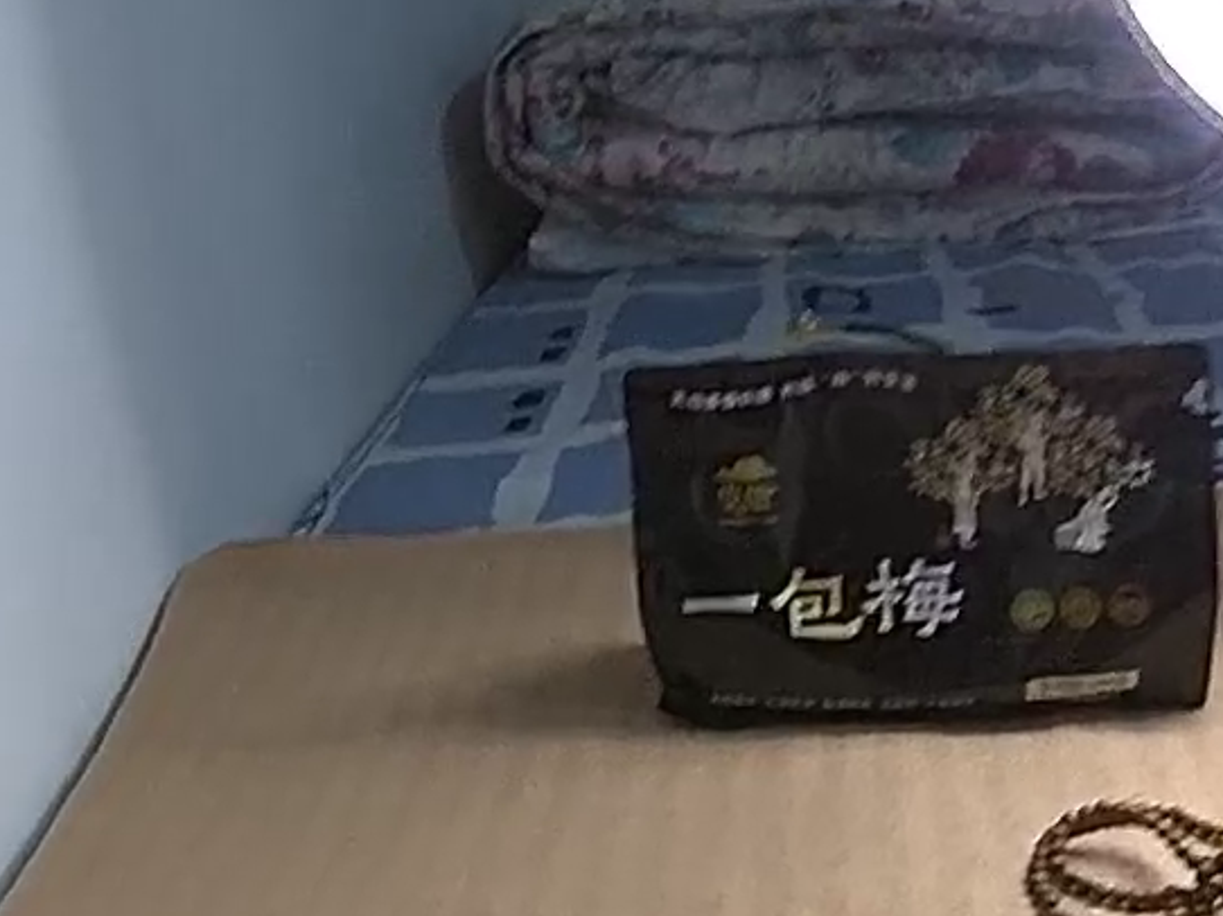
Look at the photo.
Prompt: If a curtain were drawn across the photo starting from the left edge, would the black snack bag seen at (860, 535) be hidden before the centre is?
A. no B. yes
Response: A

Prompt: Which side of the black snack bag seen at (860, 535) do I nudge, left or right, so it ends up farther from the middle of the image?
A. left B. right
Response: A

